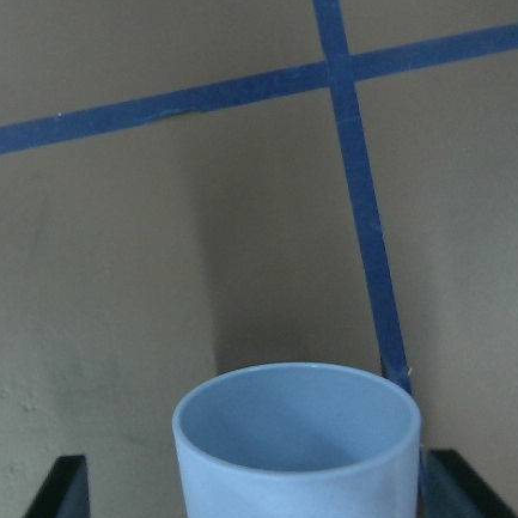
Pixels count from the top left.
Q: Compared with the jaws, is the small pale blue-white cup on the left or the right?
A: Right.
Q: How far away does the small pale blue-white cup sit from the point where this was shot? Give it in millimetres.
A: 145 millimeters.
